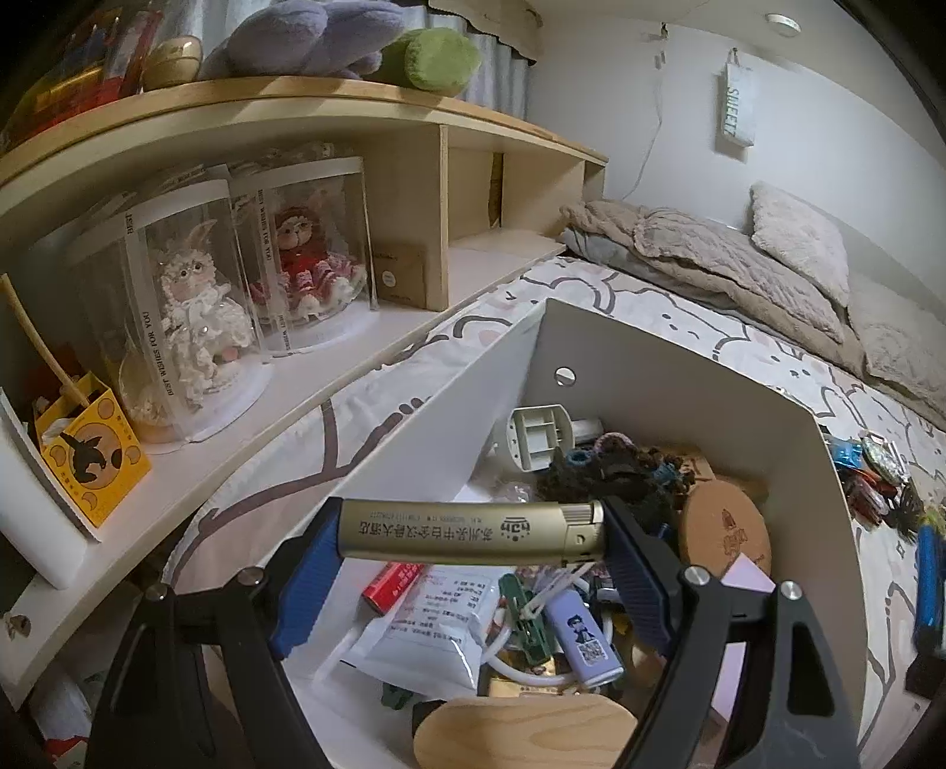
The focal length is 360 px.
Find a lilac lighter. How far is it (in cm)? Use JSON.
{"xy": [583, 639], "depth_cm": 14.9}
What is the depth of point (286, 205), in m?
0.344
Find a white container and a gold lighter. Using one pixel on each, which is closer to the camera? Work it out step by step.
White container: pixel (663, 367), depth ≈ 26.1 cm
Gold lighter: pixel (470, 530), depth ≈ 10.2 cm
Comparison: 10.2 < 26.1
Closer: gold lighter
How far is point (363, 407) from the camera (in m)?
0.328
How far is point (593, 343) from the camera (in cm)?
28.3
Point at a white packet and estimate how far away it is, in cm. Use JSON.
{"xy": [438, 627], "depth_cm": 15.1}
